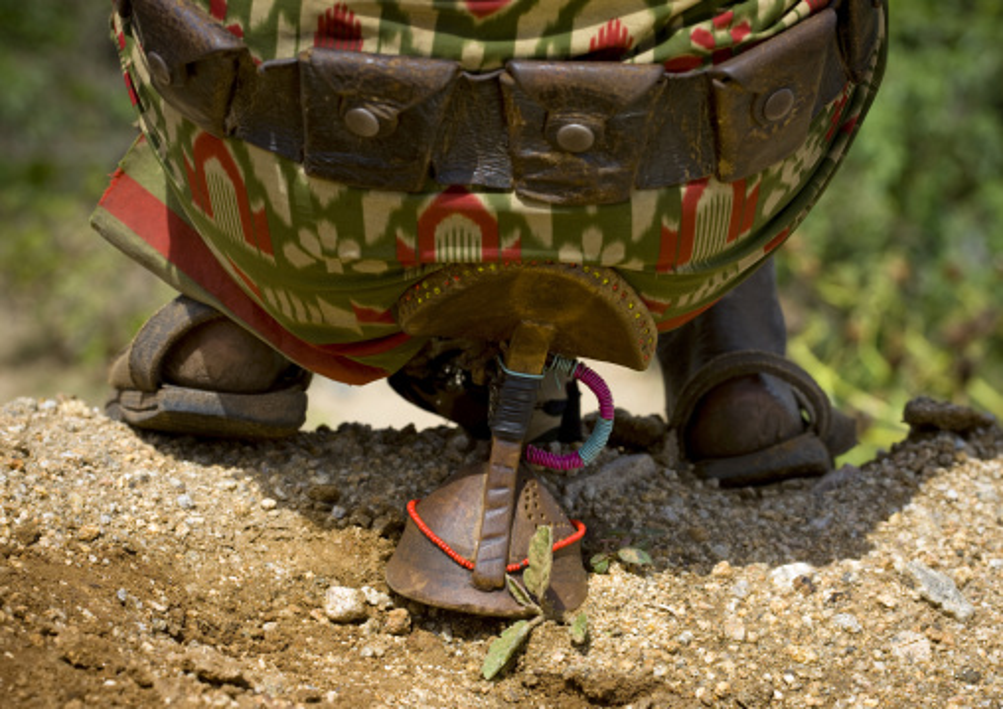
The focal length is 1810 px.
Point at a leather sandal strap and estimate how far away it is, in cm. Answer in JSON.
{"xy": [753, 368], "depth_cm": 118.5}
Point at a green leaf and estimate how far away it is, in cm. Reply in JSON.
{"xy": [540, 563], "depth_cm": 98.6}
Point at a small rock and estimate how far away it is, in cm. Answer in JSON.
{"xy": [940, 591], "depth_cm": 105.8}
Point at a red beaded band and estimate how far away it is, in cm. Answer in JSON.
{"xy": [470, 563], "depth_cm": 99.3}
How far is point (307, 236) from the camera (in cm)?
93.2
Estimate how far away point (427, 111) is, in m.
0.877
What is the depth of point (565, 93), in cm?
87.2
